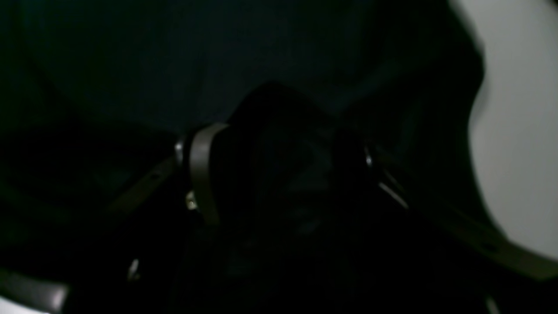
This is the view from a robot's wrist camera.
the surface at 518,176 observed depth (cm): 18.8
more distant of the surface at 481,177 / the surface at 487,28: surface at 487,28
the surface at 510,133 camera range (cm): 19.4
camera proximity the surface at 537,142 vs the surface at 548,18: surface at 537,142
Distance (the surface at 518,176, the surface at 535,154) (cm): 2.7
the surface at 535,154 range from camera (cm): 19.3
